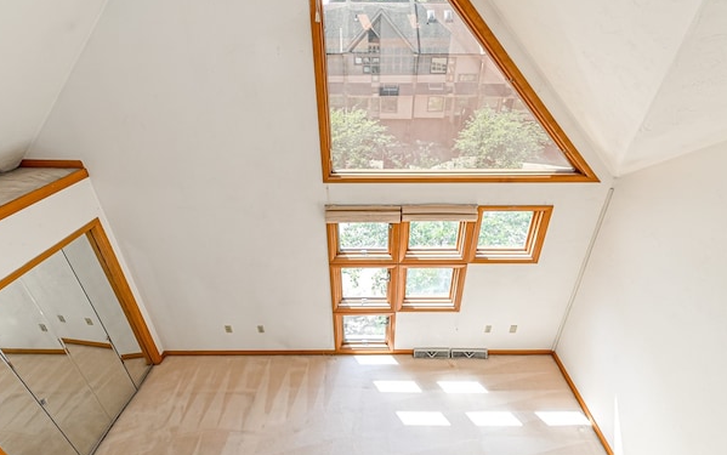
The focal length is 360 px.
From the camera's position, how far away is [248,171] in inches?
118

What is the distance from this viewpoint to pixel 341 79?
2631 mm

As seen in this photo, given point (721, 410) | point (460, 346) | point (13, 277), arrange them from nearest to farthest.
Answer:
1. point (721, 410)
2. point (13, 277)
3. point (460, 346)

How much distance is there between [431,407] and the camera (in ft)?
11.5

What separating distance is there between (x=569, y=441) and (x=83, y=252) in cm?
456

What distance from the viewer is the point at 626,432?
2.81 meters

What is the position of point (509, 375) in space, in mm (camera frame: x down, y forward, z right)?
(1593, 3814, 1569)

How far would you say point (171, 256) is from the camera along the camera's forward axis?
11.4ft

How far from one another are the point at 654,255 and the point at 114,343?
461 centimetres

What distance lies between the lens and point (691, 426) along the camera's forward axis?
2217 millimetres

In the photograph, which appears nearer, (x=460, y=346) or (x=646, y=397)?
(x=646, y=397)

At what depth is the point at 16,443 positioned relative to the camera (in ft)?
8.36

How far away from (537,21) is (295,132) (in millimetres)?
1763

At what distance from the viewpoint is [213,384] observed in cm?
382

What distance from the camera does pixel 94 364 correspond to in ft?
10.5

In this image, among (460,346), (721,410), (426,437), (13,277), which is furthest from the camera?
(460,346)

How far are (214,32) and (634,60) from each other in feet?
7.95

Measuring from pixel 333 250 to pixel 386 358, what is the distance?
1.52 m

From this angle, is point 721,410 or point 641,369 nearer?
point 721,410

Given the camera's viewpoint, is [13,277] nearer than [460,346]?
Yes

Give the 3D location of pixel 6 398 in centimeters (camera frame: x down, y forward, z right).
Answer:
(116, 248, -242)

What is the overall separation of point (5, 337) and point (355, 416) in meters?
2.76

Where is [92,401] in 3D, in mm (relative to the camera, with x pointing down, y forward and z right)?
(1531, 3211, -2385)
